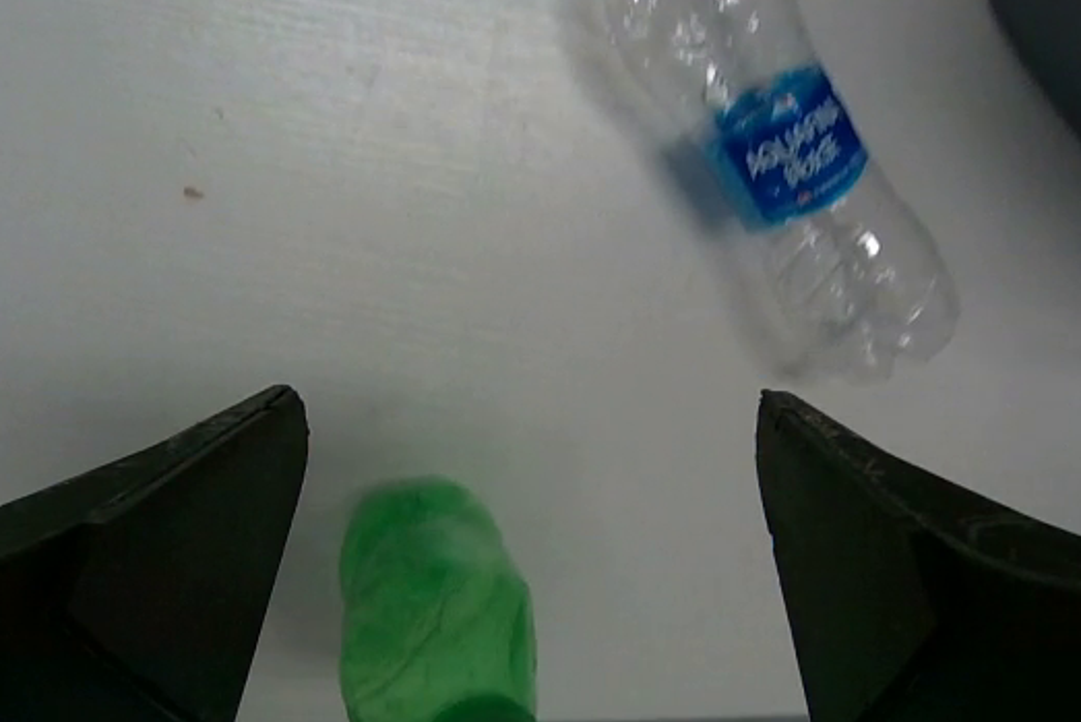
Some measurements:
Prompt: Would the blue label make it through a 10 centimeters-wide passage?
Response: yes

